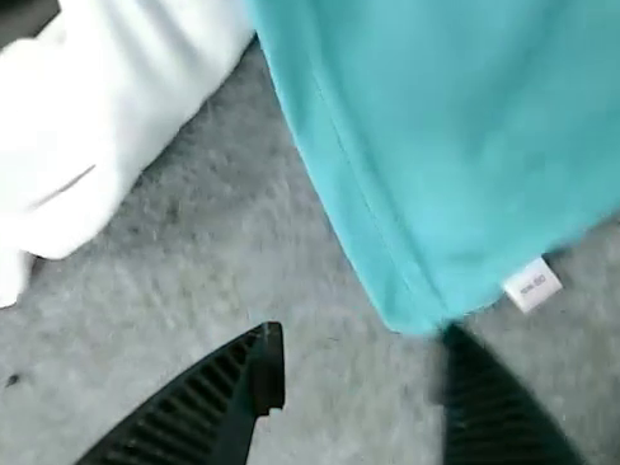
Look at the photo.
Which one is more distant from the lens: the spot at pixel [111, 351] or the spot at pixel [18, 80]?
the spot at pixel [111, 351]
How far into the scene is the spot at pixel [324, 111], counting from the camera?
around 174mm
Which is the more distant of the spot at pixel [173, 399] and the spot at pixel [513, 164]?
the spot at pixel [513, 164]
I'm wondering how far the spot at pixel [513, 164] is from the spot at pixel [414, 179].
around 29mm
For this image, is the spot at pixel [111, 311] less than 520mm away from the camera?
yes
